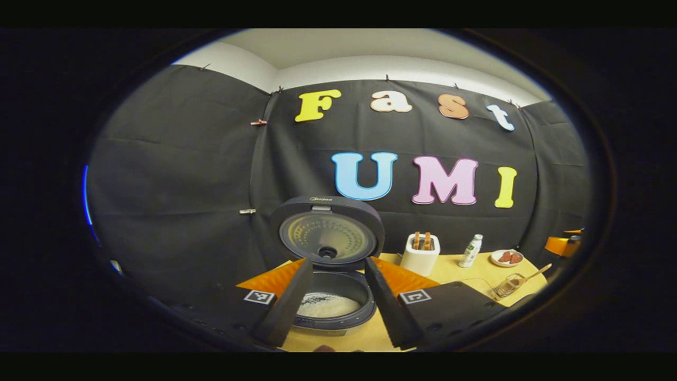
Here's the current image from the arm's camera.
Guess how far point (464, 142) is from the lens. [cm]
~66.1cm.
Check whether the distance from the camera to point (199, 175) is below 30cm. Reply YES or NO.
NO.
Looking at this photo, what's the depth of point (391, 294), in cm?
~7.6cm.
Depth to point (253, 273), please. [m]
~1.001m.
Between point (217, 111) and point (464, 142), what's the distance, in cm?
~139.7cm.
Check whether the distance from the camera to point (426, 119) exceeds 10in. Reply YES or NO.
YES.
